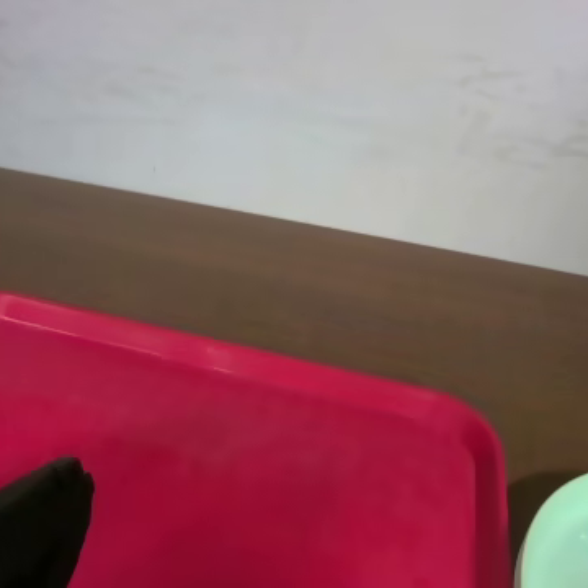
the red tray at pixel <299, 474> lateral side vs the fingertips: left
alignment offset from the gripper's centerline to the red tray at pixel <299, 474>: 2 cm to the left; 15 cm down
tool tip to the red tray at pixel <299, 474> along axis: 16 cm
